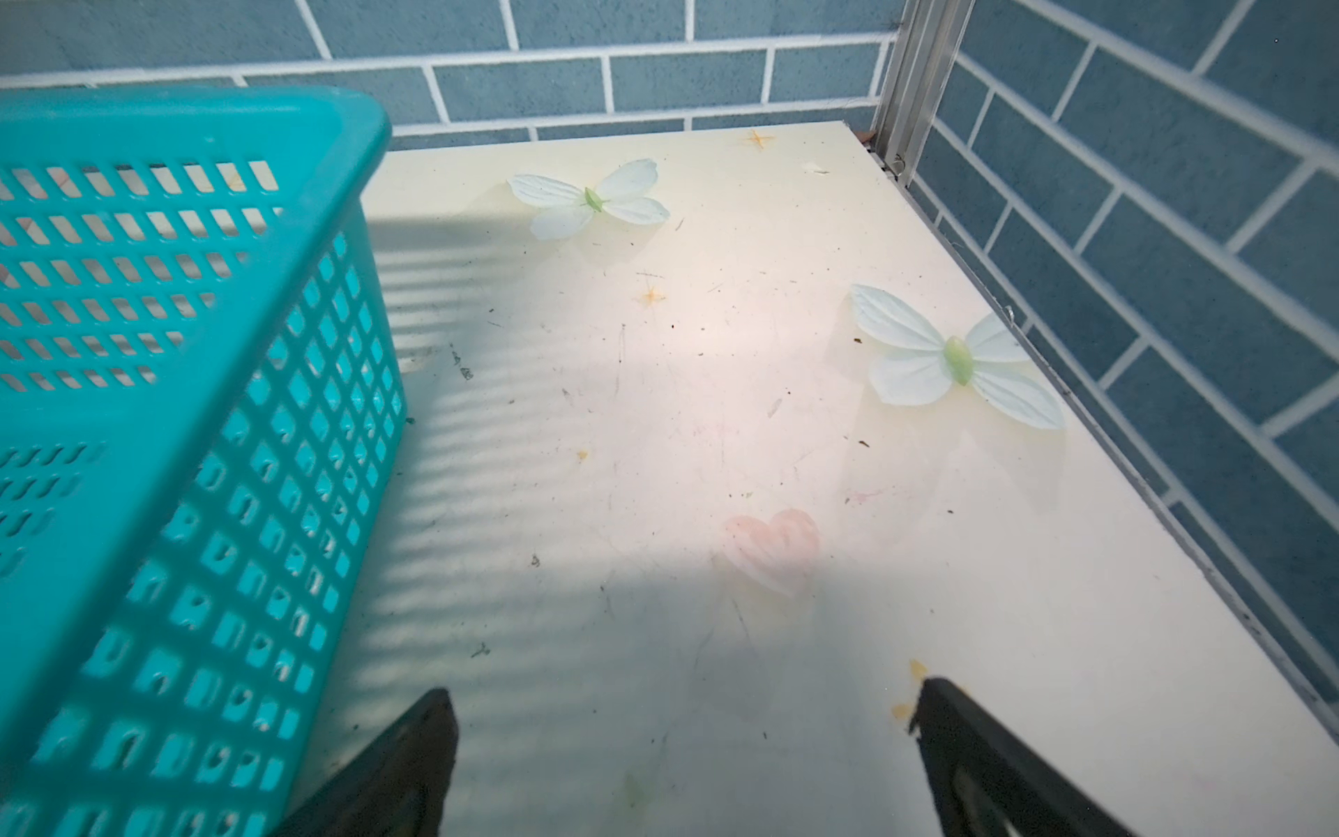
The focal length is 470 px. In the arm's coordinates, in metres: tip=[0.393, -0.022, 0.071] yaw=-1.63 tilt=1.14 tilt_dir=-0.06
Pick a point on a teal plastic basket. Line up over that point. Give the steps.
Teal plastic basket: pixel (202, 393)
Where the gripper would land: (679, 746)
Error right in the image ≈ -0.081 m
Error up in the image ≈ 0.033 m
Image right, in the arm's axes = (cos(yaw), sin(yaw)) = (cos(-1.63), sin(-1.63)) = (-0.059, -0.998)
Image up, in the arm's axes = (-sin(yaw), cos(yaw)) = (0.998, -0.059)
Move = error right × image right + error up × image up = -0.081 × (-0.059, -0.998) + 0.033 × (0.998, -0.059) = (0.038, 0.079) m
Goal = tip + move = (0.393, -0.022) + (0.038, 0.079) = (0.431, 0.057) m
Distance to move = √(0.038² + 0.079²) = 0.088 m
Already lined up (within 0.02 m)? 0.088 ≥ 0.02, so no
